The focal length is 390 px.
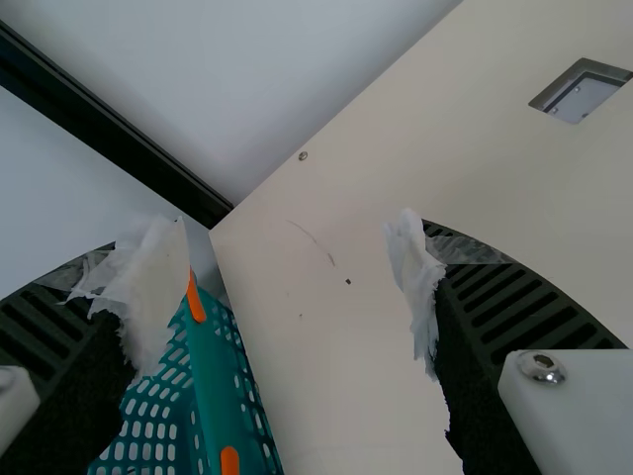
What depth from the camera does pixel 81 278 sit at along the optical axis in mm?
95

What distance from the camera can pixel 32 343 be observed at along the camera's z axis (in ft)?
0.253

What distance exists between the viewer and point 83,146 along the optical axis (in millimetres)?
473

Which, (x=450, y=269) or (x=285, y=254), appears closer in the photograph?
(x=450, y=269)

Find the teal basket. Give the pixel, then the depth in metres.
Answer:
(210, 397), 0.303 metres

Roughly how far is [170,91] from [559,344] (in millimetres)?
501

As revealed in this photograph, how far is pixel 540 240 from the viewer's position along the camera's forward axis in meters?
0.297

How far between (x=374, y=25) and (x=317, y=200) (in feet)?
0.865

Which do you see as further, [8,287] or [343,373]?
[8,287]

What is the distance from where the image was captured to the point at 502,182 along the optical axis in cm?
33.8

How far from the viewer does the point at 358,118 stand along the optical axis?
1.610 ft

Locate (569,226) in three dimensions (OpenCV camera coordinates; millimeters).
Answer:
(192, -4, 290)

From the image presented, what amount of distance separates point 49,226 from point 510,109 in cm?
57.4

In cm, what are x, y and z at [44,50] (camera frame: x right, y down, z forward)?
(-28.8, -19.0, 40.3)

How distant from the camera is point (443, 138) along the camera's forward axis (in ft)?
1.310

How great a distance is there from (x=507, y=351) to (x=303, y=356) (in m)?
0.305

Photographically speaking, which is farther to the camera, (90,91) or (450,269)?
(90,91)

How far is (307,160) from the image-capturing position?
50.5cm
